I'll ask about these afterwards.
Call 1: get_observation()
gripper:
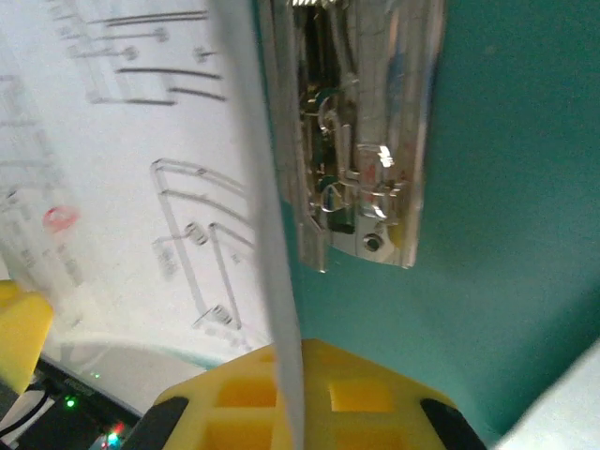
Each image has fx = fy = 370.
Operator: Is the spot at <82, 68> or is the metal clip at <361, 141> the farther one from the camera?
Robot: The spot at <82, 68>.
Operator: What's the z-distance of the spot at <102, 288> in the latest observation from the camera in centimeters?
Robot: ~18 cm.
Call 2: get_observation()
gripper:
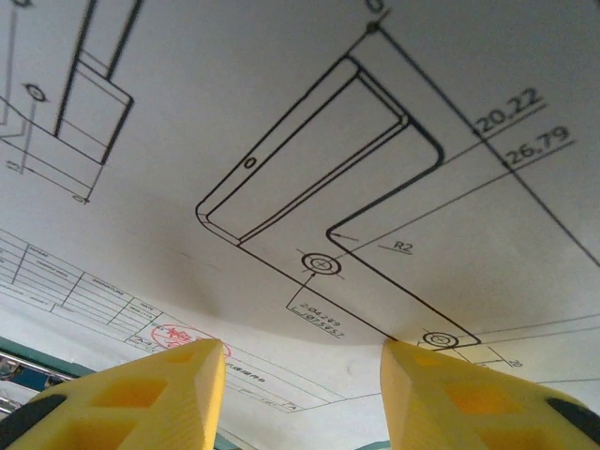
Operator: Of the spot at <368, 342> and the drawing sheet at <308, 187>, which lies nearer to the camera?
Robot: The drawing sheet at <308, 187>.
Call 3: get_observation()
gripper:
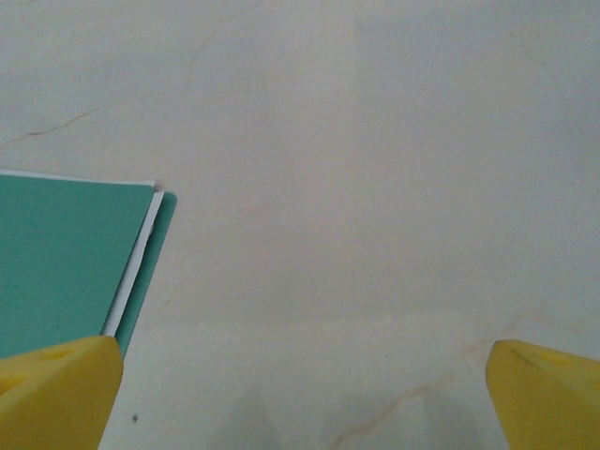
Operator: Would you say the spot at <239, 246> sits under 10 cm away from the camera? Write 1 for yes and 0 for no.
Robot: 0
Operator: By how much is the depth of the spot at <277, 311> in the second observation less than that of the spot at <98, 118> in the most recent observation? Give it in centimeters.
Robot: 14 cm.
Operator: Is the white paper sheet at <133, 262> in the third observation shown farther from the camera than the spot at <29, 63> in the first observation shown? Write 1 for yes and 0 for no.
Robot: 1
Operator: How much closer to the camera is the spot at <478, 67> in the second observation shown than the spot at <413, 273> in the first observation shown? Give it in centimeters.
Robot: 6 cm.
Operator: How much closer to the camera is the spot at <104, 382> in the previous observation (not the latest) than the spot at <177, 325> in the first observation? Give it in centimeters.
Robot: 10 cm.
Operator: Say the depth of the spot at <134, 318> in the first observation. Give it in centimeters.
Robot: ~19 cm.
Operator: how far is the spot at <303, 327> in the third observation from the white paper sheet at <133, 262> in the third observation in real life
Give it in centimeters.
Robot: ~9 cm.
